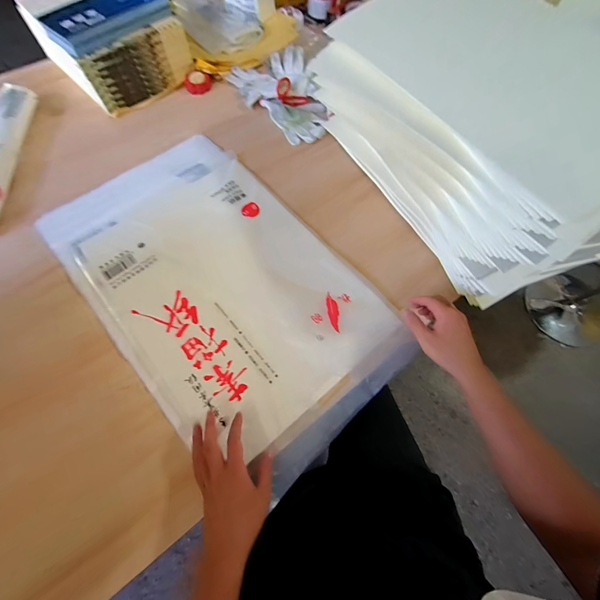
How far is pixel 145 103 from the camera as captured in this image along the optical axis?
0.746 m

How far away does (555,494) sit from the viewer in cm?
34.8

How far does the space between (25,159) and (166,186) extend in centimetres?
32.7

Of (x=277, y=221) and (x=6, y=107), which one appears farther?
(x=6, y=107)

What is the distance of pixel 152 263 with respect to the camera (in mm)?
546

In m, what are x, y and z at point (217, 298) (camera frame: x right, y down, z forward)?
(-0.150, -0.003, 0.518)

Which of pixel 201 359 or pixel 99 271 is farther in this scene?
pixel 99 271

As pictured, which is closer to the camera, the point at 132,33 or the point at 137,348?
the point at 137,348

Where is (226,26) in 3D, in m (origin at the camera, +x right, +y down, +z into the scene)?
(-0.210, -0.777, 0.814)

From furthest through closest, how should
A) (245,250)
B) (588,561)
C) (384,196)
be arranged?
(384,196), (245,250), (588,561)

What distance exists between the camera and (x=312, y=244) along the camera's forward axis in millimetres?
567

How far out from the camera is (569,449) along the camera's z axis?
1.223 meters

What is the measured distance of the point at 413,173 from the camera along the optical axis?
19.35 inches

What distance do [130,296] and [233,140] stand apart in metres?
0.503

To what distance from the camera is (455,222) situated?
46.5 cm

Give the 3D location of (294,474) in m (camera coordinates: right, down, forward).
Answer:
(-0.008, 0.258, 0.424)

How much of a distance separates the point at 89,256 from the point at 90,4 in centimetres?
56.5

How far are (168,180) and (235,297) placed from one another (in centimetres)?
33.4

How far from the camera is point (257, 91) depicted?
0.729 m

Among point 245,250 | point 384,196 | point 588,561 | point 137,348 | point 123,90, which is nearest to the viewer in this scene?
point 588,561

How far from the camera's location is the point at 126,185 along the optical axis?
0.623 m

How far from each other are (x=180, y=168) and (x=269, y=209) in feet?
0.781

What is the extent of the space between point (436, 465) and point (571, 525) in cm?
96.4
